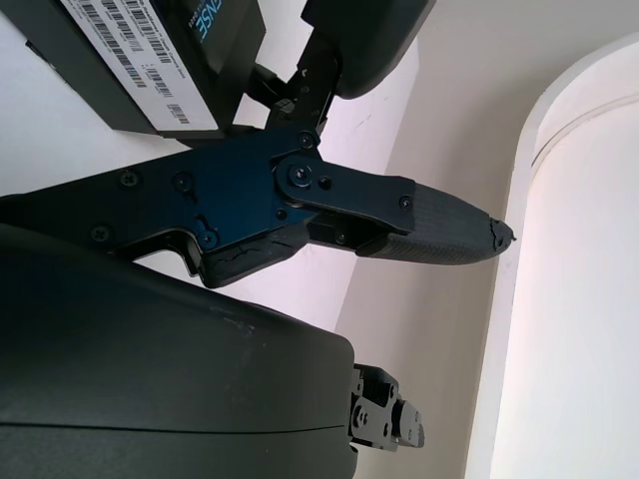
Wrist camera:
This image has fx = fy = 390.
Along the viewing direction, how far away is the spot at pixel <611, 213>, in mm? Relative to the camera, the spot at pixel <611, 213> sits at a depth of 935 mm.
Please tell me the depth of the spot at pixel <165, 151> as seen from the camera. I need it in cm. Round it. The estimated depth of the spot at pixel <165, 151> from the camera is 27 cm.
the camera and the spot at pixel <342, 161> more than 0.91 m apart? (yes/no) No
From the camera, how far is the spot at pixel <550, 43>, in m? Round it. The range from the camera to the spot at pixel <550, 43> is 1.07 m.
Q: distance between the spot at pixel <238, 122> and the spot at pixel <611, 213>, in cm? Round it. The spot at pixel <238, 122> and the spot at pixel <611, 213> sit about 96 cm from each other.
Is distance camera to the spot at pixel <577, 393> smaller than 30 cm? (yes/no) No
